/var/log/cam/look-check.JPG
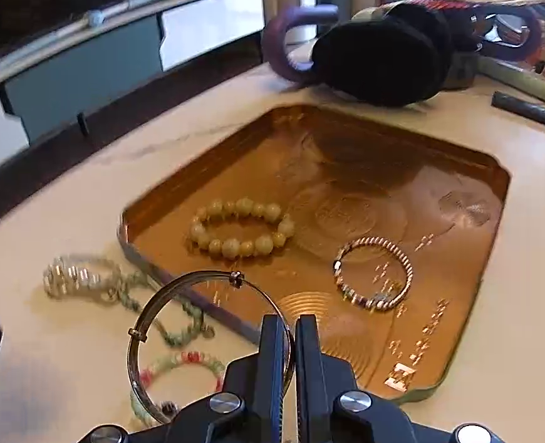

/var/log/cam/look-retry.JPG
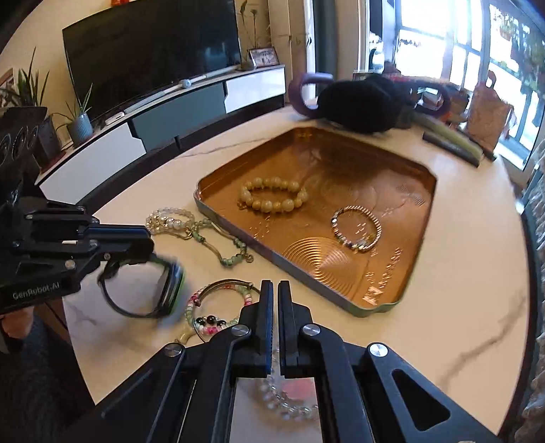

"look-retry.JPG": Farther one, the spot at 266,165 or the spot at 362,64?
the spot at 362,64

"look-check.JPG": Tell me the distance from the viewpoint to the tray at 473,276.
23.6 cm

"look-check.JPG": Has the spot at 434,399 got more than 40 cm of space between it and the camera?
no

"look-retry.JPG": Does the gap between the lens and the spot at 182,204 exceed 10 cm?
yes

